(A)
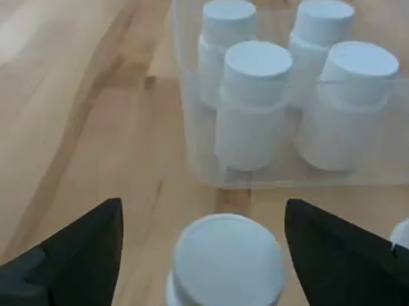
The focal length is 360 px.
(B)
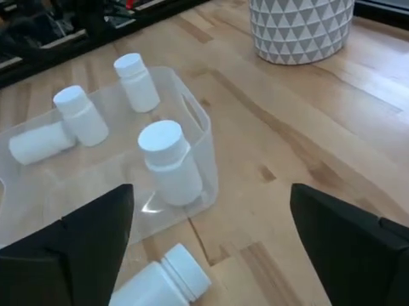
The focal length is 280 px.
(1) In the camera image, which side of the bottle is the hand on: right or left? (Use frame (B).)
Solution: Right
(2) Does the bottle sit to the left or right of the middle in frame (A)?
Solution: Right
